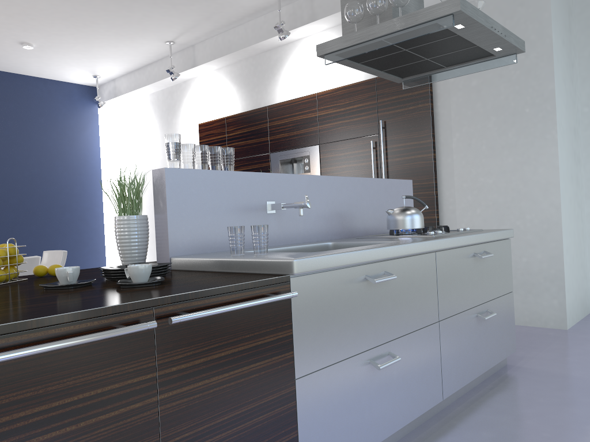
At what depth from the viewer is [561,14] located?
454 centimetres

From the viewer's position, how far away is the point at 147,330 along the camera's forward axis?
1.34 metres

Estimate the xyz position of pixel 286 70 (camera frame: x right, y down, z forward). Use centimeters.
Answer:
(-11, -185, 629)

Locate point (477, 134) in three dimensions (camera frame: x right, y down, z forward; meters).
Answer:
(1.70, -0.80, 4.74)

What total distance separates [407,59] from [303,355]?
2.24m

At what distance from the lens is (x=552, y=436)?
7.60 feet

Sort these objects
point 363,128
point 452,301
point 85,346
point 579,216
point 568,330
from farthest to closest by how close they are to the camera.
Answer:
point 363,128 → point 579,216 → point 568,330 → point 452,301 → point 85,346

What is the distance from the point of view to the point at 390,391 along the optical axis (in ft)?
7.28

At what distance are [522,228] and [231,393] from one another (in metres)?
3.71

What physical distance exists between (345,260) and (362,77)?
402cm

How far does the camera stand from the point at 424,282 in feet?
8.14

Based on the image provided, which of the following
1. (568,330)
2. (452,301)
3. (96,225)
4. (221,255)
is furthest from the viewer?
(96,225)

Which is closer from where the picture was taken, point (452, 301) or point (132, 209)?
point (132, 209)

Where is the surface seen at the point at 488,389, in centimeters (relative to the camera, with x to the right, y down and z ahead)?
(112, 98, 297)

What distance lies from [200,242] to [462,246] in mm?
1454

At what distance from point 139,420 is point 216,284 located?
1.50 ft

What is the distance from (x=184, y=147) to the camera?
2.35 meters

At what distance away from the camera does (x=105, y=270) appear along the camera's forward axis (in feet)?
6.25

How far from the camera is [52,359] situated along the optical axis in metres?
1.15

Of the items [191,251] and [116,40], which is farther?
[116,40]

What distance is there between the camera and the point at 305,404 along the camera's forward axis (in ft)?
5.89

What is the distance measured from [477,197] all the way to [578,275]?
1.14 metres

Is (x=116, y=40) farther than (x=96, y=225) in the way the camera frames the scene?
No
